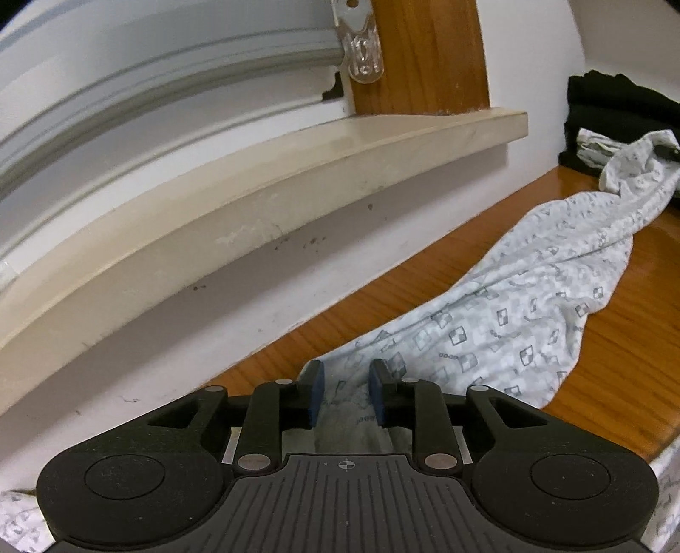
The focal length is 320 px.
Measure how far the patterned garment at pixel (510, 315) and the table at pixel (616, 340) are from each other. Roughly 82 millimetres.
How much farther away does point (277, 206) sit than point (433, 401)? Estimated 48 millimetres.
How much distance separates the camera from point (116, 391)? 148 millimetres, roughly.
camera to the patterned garment at pixel (510, 315) distance pls Estimated at 166 millimetres.
Checking: how far is the table at pixel (616, 340) from my camera right now? It's about 146 millimetres away.
What is the true 3D distance from point (475, 283) to point (277, 206)? Close to 124 millimetres.
How much distance separates the camera from point (241, 53)? Its depth is about 177 millimetres.
